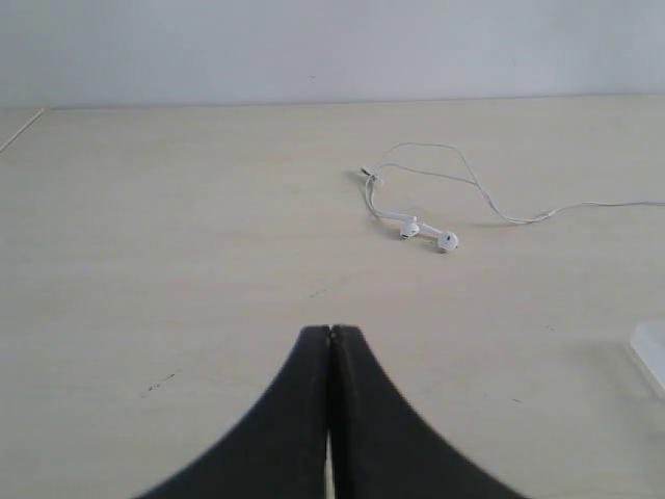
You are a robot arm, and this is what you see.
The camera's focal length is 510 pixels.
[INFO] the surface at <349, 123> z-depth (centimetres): 63.0
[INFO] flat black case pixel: flat black case not visible
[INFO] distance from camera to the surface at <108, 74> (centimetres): 65.8
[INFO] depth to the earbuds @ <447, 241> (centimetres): 42.7
